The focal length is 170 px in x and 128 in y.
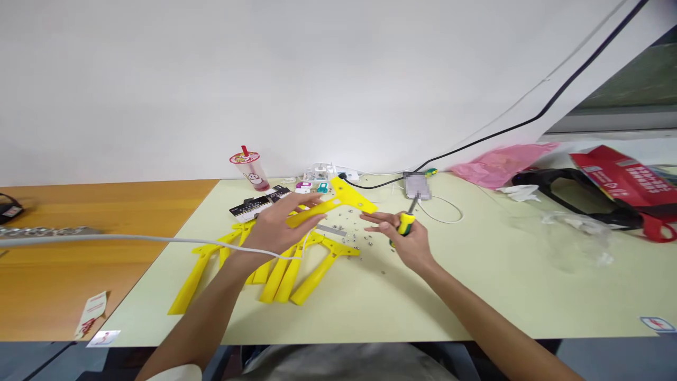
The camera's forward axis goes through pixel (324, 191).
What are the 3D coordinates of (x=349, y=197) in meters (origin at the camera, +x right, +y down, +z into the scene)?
(0.041, 0.014, 0.278)

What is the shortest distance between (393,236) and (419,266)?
0.07 meters

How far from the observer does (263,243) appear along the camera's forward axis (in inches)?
8.93

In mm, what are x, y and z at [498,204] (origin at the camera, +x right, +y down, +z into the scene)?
(559, 57, 538)

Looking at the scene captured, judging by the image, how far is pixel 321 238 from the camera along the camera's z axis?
444mm

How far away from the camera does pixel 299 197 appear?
0.804 ft

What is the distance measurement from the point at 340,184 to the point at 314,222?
0.310 feet

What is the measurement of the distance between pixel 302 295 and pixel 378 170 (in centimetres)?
56.5

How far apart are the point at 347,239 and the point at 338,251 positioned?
5.4 cm

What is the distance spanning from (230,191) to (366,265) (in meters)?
0.57

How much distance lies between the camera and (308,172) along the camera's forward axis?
0.66 meters

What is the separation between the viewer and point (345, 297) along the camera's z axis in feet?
1.09

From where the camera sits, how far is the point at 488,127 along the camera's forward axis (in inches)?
20.10

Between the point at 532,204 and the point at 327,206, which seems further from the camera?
the point at 532,204

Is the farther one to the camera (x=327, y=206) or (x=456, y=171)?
(x=456, y=171)

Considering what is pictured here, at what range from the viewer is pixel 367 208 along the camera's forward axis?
27.1cm

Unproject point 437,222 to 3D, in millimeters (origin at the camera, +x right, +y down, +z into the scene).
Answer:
(339, 127, 504)

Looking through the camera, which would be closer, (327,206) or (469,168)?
(327,206)

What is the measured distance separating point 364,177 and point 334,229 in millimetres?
329

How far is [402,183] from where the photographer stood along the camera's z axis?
62.5cm

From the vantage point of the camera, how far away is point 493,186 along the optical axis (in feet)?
1.98
